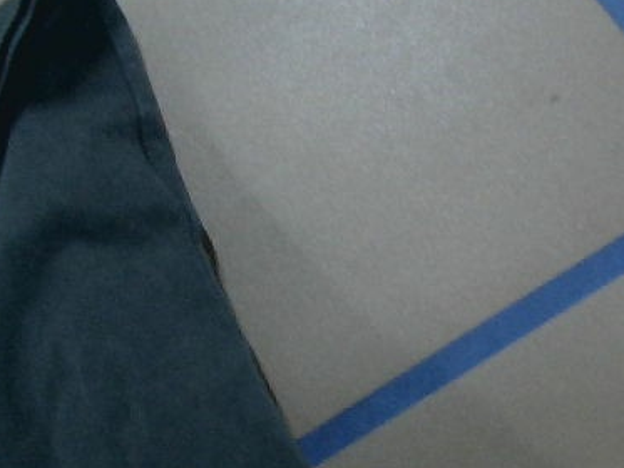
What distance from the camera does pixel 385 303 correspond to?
233mm

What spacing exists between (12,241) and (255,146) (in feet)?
0.264

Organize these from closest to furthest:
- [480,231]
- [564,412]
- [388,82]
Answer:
[564,412] < [480,231] < [388,82]

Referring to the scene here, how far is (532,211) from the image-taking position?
232 millimetres

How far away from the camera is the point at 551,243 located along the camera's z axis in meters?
0.228

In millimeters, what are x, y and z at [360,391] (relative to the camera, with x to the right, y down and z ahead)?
(14, 47, 227)

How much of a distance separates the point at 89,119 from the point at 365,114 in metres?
0.089

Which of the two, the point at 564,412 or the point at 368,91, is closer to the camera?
the point at 564,412

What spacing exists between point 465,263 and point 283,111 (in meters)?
0.079

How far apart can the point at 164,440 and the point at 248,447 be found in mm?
25

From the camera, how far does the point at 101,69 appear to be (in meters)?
0.265

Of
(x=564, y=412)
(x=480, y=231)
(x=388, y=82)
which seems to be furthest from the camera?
(x=388, y=82)

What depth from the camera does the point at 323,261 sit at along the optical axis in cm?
24.2

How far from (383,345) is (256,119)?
87 mm

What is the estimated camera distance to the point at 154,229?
0.792 ft

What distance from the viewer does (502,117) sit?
0.796 feet

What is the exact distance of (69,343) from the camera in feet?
0.762

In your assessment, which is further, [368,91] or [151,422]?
[368,91]

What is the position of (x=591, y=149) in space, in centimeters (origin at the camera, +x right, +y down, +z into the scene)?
(8.5, -2.6, 23.3)

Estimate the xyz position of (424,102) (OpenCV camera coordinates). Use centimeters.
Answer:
(3.6, -4.2, 25.0)

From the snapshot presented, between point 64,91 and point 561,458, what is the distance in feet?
0.634

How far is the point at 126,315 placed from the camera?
233mm

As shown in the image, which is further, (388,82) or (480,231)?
(388,82)
